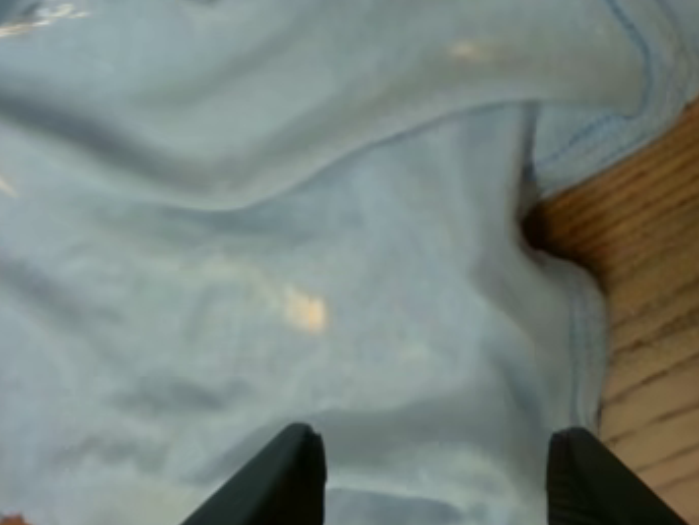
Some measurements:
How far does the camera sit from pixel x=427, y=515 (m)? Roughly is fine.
It's roughly 0.20 m from the lens.
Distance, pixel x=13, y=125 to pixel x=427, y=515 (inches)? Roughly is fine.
It's about 7 in.
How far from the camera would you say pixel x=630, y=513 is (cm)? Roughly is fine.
Estimated at 6 cm.
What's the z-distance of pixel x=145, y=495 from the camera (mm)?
Depth: 260 mm.
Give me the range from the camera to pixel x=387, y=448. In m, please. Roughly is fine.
It's 0.20 m away.
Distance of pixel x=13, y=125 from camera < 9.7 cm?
no
